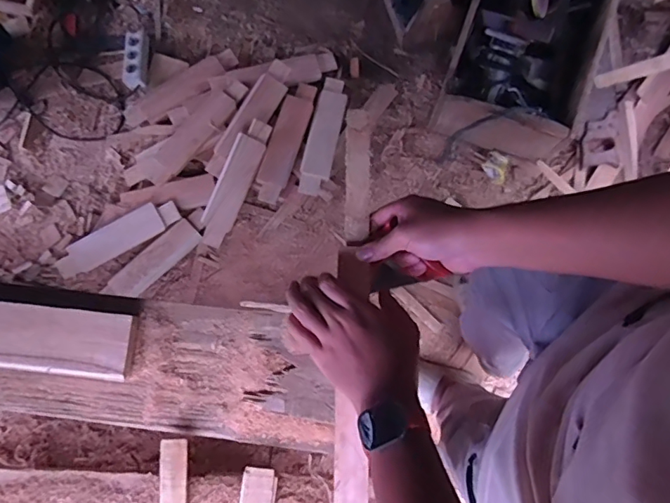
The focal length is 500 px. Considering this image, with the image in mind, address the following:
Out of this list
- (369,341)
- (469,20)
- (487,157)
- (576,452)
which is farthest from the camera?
(487,157)

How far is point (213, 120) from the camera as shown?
131.3cm

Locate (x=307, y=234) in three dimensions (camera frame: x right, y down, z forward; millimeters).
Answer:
(-72, -44, 1318)

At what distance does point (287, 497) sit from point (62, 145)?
119.4cm

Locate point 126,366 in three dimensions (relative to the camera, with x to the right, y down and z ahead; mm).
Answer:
(-251, 138, 595)

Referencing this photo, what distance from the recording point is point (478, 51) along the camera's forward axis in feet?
4.14

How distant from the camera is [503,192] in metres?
1.34

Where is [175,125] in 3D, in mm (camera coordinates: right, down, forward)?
(-435, -345, 1355)

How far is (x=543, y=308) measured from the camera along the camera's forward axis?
645mm

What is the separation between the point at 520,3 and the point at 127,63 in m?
1.06

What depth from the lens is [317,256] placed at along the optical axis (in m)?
1.30

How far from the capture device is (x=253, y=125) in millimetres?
1288

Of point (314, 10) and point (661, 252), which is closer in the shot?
point (661, 252)

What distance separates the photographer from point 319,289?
20.82 inches

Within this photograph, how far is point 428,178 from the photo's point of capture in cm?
135.0

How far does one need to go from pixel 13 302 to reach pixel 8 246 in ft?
2.77

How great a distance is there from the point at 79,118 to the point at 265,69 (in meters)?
0.54

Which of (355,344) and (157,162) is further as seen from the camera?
(157,162)

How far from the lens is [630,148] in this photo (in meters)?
1.30

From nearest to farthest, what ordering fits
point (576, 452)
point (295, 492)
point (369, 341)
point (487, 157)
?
1. point (576, 452)
2. point (369, 341)
3. point (295, 492)
4. point (487, 157)

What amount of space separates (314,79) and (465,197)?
526mm

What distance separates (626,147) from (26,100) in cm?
162.1

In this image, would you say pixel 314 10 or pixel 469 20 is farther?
pixel 314 10
